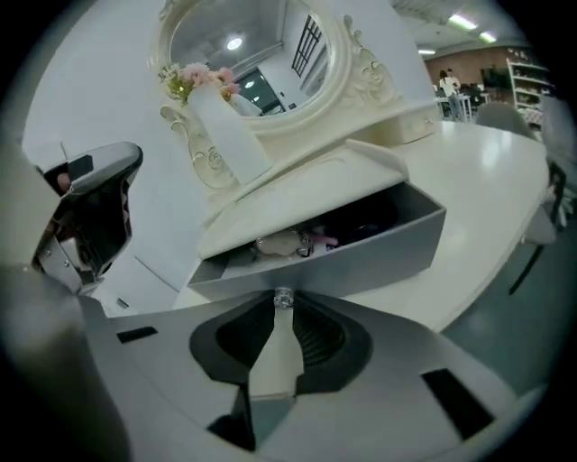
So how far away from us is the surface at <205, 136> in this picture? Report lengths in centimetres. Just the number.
28.7
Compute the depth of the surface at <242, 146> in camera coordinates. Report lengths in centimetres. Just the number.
25.7
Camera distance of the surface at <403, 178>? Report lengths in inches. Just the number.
3.1
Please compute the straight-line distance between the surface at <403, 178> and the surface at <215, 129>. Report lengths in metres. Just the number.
0.335
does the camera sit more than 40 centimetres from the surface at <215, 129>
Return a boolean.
false
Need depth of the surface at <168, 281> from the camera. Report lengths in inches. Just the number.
21.0
